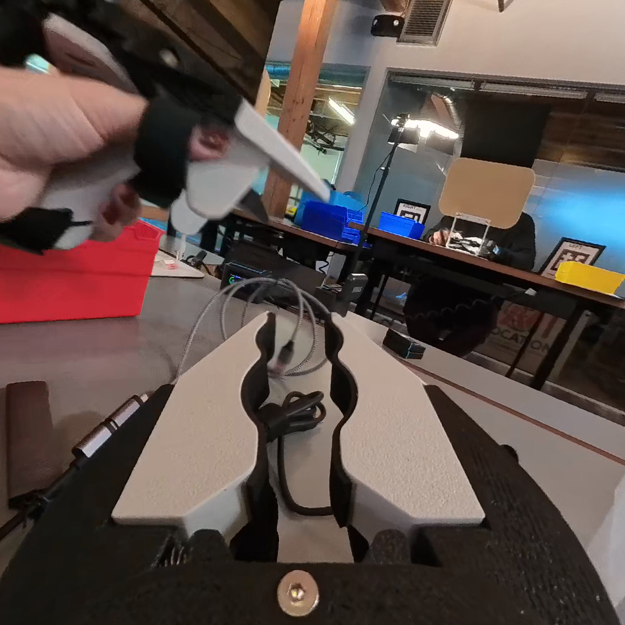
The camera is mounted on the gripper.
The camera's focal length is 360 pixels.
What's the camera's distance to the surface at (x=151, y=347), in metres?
0.35 metres.
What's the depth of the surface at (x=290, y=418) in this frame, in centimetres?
25 centimetres.
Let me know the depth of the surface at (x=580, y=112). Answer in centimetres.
334 centimetres.
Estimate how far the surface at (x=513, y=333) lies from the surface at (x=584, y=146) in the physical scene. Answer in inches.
67 inches.
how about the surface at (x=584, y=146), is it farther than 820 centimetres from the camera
Nope.
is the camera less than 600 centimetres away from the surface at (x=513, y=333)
Yep.
